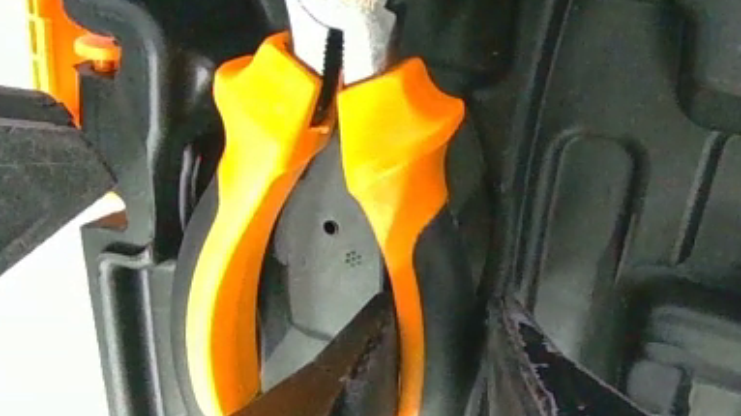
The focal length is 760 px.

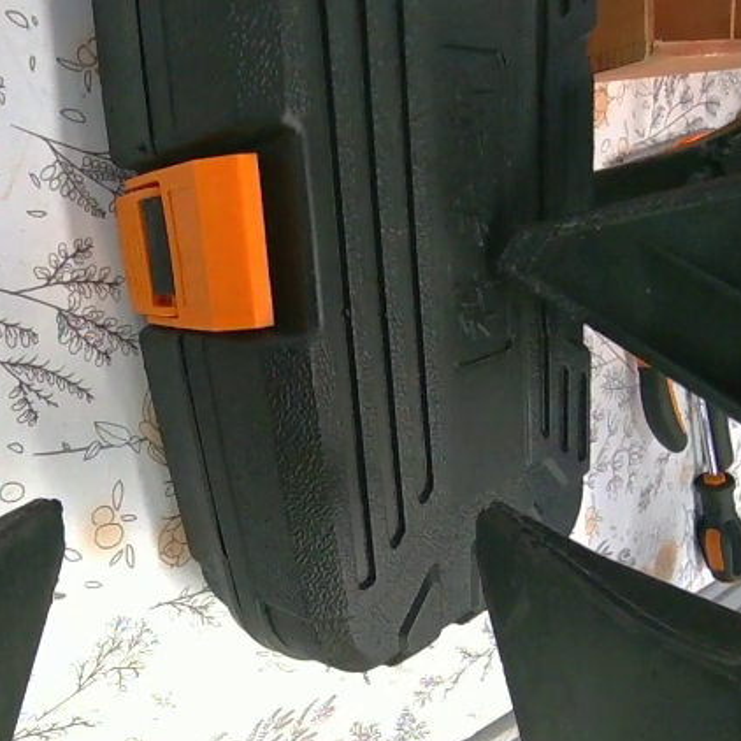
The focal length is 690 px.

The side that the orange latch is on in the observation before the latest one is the left.
